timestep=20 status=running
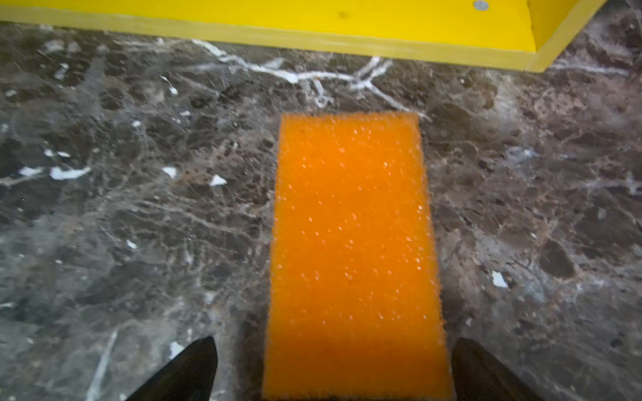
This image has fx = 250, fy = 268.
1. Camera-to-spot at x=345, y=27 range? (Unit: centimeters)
Roughly 16.4 cm.
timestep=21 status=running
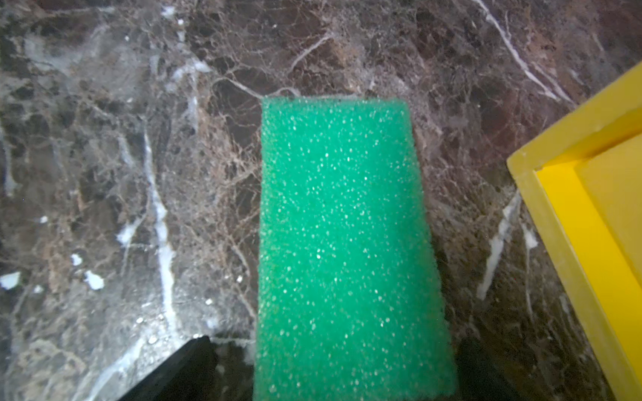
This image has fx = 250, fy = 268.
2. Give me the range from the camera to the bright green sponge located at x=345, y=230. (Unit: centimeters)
Approximately 11.5 cm.
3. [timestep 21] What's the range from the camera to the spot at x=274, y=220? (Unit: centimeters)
11.6 cm.
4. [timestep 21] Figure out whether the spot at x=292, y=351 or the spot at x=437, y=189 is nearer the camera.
The spot at x=292, y=351 is closer to the camera.
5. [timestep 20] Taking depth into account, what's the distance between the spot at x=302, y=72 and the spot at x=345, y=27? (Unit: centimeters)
The distance is about 3.8 cm.
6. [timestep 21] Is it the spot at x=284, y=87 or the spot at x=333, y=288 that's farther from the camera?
The spot at x=284, y=87 is deeper.
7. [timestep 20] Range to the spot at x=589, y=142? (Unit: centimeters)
Maybe 13.7 cm.
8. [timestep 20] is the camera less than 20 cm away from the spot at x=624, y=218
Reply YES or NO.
YES
